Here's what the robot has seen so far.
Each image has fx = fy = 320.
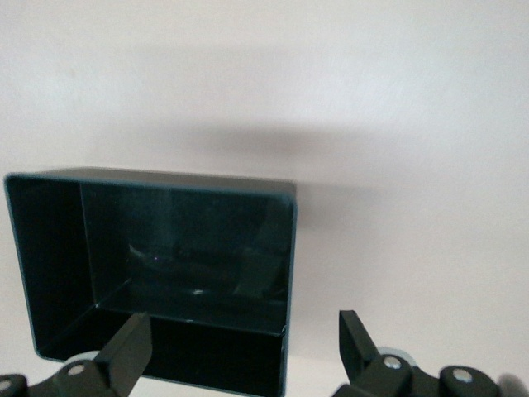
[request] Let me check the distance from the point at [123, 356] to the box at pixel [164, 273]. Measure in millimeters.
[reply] 362 mm
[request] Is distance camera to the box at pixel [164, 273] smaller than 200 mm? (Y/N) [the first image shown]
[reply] N
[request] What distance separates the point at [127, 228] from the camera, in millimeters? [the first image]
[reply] 459 mm
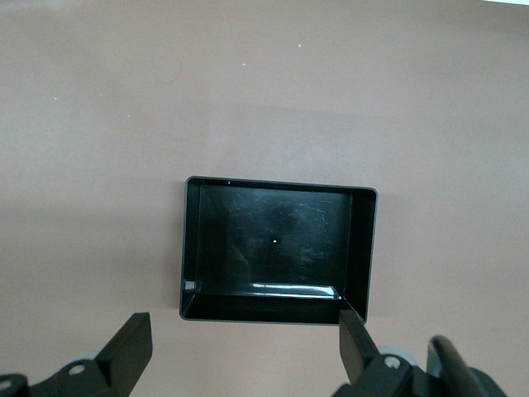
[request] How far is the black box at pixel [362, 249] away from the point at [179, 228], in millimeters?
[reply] 354 mm
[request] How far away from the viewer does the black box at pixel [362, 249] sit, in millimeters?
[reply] 593 mm
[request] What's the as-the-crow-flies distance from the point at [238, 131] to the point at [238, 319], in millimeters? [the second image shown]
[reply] 348 mm
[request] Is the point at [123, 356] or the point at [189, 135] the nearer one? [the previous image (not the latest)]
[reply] the point at [123, 356]
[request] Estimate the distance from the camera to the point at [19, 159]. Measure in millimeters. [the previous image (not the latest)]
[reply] 464 mm
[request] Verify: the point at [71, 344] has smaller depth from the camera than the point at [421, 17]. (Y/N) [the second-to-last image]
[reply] N
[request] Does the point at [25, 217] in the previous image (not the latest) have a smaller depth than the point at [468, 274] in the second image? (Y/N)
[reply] Y
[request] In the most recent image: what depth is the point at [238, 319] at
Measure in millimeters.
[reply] 549 mm
